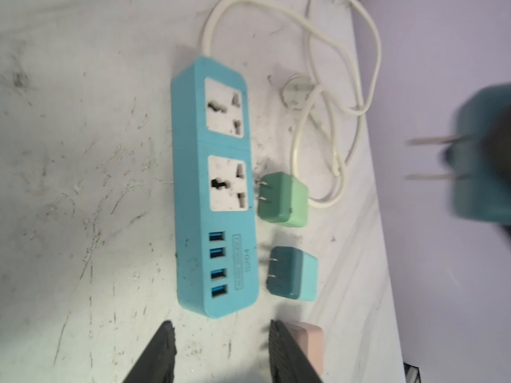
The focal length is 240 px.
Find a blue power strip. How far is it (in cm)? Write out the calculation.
Position in the image: (211, 144)
Edges: (210, 59), (219, 317)
Apparent size = √((219 − 210)² + (317 − 59)²) = 258 px
True size ≈ 15.7 cm
Distance = focal length × true size / apparent size = 240 × 15.7 / 258 = 14.6 cm
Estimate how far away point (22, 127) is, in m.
0.119
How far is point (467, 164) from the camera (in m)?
0.079
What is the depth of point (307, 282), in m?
0.222
